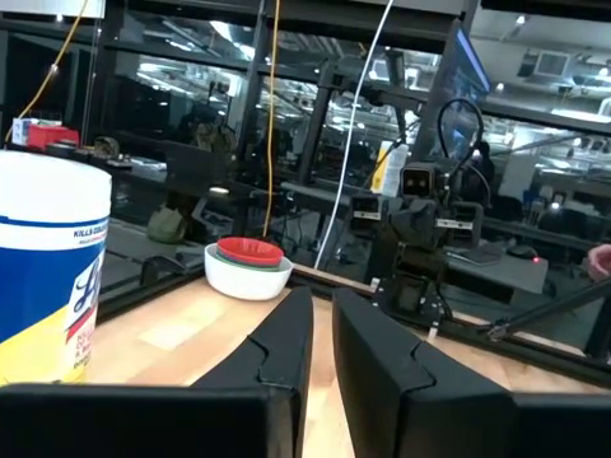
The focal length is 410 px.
**Question:** Estimate the distance between the camera and the spot at pixel (260,83).
**Answer:** Approx. 3.66 m

**Question:** For the spot at pixel (189,50) and the spot at pixel (374,354), how much farther from the camera is the first?
**Answer:** Approx. 3.78 m

**Question:** Out of the spot at pixel (318,153) and the red bowl at (250,249), which is closer in?
**Answer:** The red bowl at (250,249)

**Question:** Taking the spot at pixel (434,169) as the reference, how far behind it is the spot at pixel (556,182) in depth?
**Answer:** Approx. 2.83 m

**Question:** What distance separates the spot at pixel (539,281) from the camera?
**Answer:** Approx. 1.12 m

**Question:** What's the distance between the spot at pixel (434,169) and the red bowl at (250,249)?
**Answer:** Approx. 0.35 m

